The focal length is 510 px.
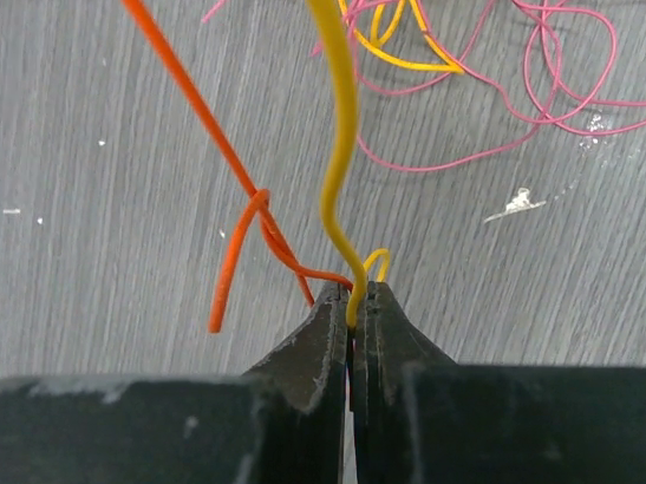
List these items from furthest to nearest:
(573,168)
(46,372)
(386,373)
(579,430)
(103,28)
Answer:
(46,372) > (103,28) > (573,168) > (386,373) > (579,430)

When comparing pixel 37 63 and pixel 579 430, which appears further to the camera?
pixel 37 63

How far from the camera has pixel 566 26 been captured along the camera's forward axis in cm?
17.0

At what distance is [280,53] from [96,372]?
0.608 feet

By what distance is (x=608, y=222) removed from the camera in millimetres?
177

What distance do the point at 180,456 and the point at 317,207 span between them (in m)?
0.18

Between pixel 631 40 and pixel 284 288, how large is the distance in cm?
16.5

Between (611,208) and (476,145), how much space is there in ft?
0.18

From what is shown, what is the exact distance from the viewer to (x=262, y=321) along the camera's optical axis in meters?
0.23

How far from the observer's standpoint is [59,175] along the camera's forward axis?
257mm

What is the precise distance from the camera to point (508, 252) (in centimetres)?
19.1

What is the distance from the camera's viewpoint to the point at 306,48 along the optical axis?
0.20 meters

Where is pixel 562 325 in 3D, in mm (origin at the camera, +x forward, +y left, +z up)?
(190, -93, -32)

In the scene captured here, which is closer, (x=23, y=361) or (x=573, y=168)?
(x=573, y=168)

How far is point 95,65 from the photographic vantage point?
239mm

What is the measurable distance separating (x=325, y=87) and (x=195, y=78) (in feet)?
0.20

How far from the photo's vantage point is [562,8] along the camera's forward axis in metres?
0.17

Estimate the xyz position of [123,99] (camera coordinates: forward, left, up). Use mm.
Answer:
(237, 89, 65)

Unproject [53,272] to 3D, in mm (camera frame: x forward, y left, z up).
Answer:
(270, 135, -15)

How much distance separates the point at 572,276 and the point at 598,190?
0.110ft

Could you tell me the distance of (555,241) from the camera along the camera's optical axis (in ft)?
0.61

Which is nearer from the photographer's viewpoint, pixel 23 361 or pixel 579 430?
pixel 579 430

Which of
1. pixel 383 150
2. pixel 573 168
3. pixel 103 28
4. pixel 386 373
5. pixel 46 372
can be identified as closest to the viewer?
pixel 386 373
